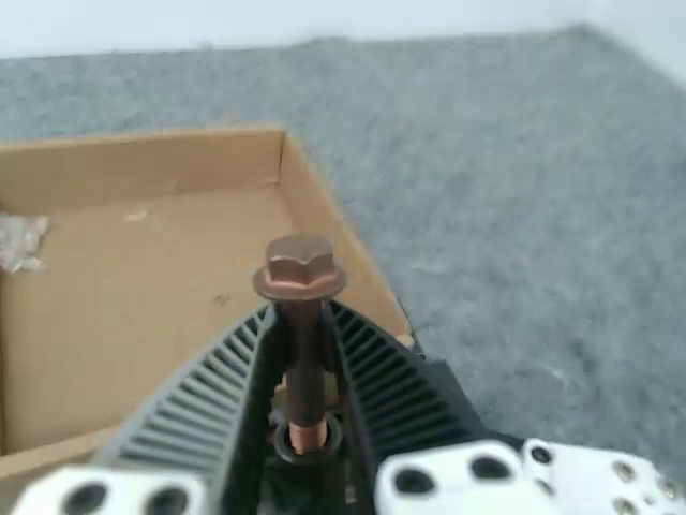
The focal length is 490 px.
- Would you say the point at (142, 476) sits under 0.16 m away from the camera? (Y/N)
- Y
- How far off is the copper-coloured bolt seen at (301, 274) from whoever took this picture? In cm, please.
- 10.9 cm
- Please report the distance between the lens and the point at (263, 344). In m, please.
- 0.104 m
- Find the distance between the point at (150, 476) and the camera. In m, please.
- 0.069 m
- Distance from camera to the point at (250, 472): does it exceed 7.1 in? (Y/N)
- N
